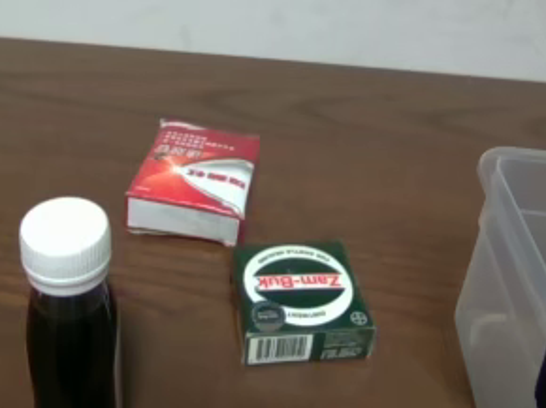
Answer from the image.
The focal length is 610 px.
**Question:** how wide is the dark green Zam-Buk box at <302, 309>, more than 10cm?
Options: Yes | No
**Answer:** No

**Question:** Which of the bottle at <72, 331> or the dark green Zam-Buk box at <302, 309> is the shorter distance from the camera?
Options: the dark green Zam-Buk box | the bottle
**Answer:** the bottle

